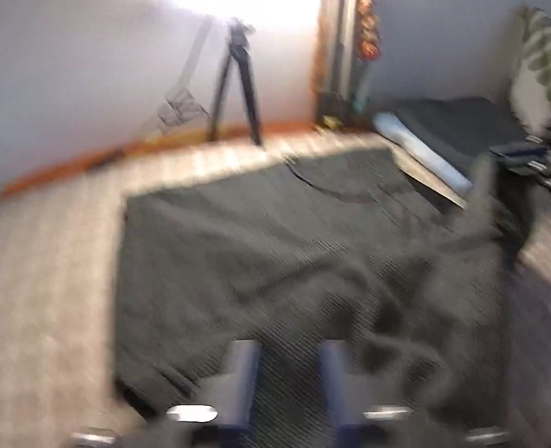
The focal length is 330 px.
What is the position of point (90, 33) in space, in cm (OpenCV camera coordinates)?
(-28.6, -30.4, 39.6)

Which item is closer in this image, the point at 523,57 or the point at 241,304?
the point at 241,304

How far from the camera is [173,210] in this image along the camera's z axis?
356 millimetres

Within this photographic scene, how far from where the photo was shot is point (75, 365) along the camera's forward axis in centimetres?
22.0

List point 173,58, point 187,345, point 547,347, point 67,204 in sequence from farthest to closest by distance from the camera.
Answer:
1. point 173,58
2. point 67,204
3. point 547,347
4. point 187,345

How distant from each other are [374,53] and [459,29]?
294 millimetres

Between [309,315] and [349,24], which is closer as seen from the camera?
[309,315]

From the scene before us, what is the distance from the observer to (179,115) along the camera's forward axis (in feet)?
1.665

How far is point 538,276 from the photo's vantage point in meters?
0.319

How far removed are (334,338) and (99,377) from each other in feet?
0.607

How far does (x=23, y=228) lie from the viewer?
369 millimetres

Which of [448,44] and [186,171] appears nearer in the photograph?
[186,171]

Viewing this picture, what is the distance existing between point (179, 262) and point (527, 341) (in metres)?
0.352

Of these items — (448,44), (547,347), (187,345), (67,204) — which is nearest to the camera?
(187,345)

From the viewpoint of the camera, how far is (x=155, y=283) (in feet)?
0.917

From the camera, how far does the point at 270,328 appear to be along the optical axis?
8.65 inches

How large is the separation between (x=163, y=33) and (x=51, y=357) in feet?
1.510

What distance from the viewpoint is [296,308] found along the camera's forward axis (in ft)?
0.784

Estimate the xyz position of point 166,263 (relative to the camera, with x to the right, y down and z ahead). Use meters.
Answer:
(-0.102, 0.035, 0.297)

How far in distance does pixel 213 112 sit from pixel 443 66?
0.530m

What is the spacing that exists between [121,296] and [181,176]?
0.222 meters

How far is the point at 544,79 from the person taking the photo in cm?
57.1

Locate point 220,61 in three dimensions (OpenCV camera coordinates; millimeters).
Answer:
(-87, -258, 476)
